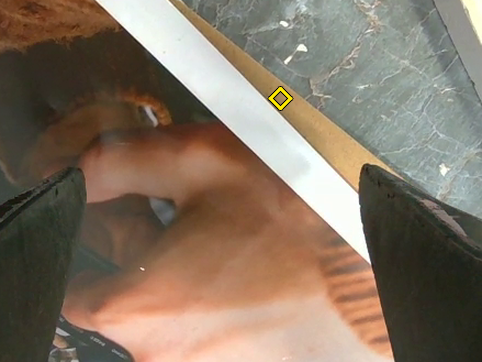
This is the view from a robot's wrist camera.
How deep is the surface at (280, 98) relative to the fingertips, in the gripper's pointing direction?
Approx. 29 millimeters.
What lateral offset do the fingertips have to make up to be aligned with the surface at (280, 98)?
Probably 21 millimeters to the right.
